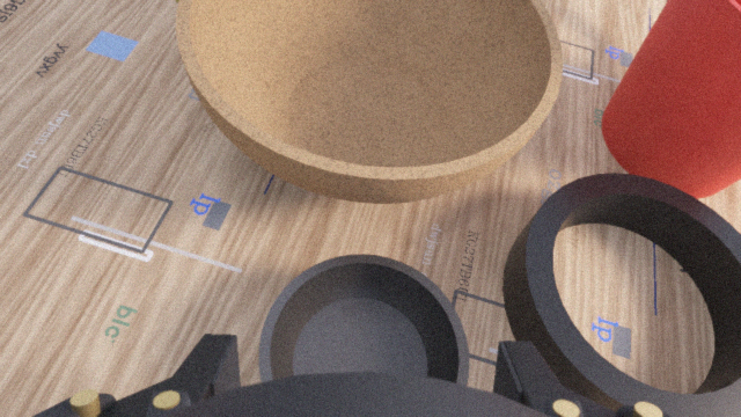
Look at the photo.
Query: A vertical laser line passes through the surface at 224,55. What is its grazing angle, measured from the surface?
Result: 32°
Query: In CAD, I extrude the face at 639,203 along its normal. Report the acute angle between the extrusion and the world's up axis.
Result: 90°
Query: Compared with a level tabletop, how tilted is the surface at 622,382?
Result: 0°
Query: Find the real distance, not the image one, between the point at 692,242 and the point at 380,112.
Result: 14 centimetres
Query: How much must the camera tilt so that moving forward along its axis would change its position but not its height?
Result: 58°
